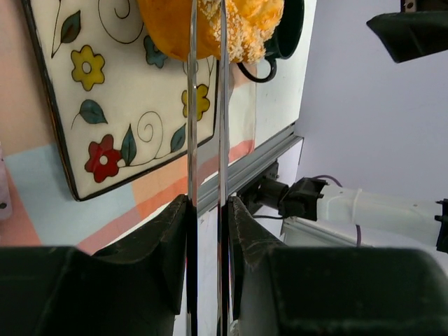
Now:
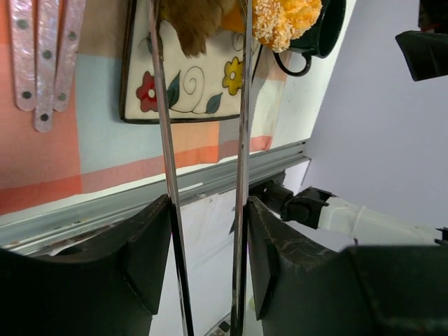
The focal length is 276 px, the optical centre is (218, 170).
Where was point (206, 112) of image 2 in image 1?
[171, 151]
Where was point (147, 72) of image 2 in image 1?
[92, 142]
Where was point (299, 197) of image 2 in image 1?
[293, 193]
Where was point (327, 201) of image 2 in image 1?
[321, 192]
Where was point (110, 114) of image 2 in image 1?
[64, 198]
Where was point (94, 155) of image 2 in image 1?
[61, 239]
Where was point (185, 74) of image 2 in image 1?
[137, 125]
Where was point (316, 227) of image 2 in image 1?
[315, 219]
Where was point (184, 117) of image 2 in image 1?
[147, 168]
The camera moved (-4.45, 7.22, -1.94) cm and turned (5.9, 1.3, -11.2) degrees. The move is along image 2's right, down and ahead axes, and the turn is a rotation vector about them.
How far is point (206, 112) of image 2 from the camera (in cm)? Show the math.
Same point in image 1: (171, 151)
Lens distortion: small
Corrected for the turn = (171, 151) rotated by (-5.9, -1.3, 11.2) degrees = (167, 170)
Disparity in y = 170 − 112 = 58 px
Pixels from centre = 170 − 170 = 0 px
Depth = (focal length × move down − pixels from centre × move ahead) / disparity = (276 × 7.22 − 0 × (-1.94)) / 58 = (1992.72 − 0) / 58 = 1992.72 / 58 = 34.4 cm
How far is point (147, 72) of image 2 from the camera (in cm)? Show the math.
Same point in image 1: (92, 142)
Lens distortion: small
Corrected for the turn = (92, 142) rotated by (-5.9, -1.3, 11.2) degrees = (91, 146)
Disparity in y = 146 − 72 = 74 px
Pixels from centre = 146 − 170 = -24 px
Depth = (focal length × move down − pixels from centre × move ahead) / disparity = (276 × 7.22 − (-24) × (-1.94)) / 74 = (1992.72 − 46.56) / 74 = 1946.16 / 74 = 26.3 cm
